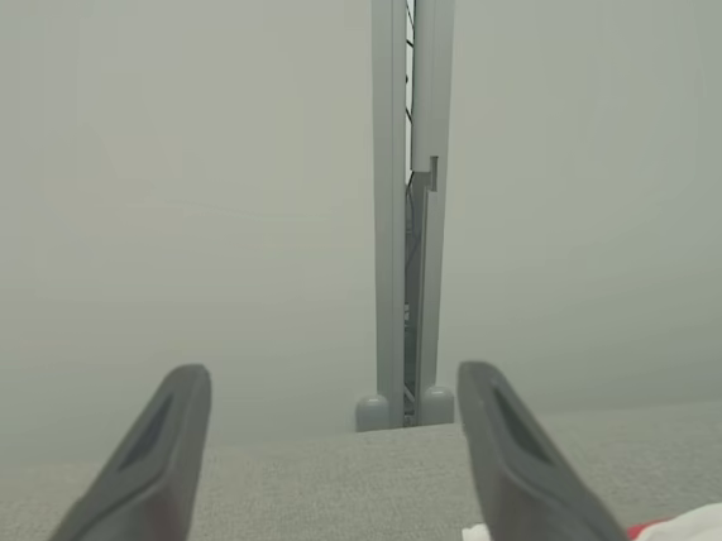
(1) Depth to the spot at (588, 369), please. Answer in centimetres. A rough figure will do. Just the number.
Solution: 74
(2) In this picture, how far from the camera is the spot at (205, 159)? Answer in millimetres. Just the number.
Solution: 610
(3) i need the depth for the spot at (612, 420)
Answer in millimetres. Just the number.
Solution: 429
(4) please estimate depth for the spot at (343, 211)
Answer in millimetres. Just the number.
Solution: 641
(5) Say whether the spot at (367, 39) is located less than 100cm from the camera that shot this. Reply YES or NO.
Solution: YES.
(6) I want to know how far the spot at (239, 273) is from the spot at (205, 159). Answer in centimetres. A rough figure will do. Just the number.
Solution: 12
